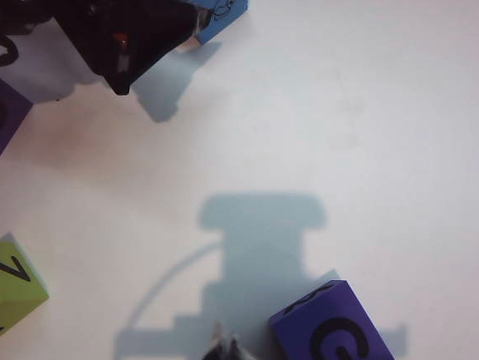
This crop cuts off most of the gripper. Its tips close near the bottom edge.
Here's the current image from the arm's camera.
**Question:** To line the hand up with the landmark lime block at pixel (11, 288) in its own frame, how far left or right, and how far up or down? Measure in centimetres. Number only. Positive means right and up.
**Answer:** [-14.9, -8.9]

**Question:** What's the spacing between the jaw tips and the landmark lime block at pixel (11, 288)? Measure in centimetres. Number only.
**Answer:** 20.3

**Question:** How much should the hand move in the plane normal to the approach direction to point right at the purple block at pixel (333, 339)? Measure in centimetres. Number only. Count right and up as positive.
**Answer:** [4.7, -9.5]

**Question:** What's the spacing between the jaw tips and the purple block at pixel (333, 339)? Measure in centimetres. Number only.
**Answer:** 13.1

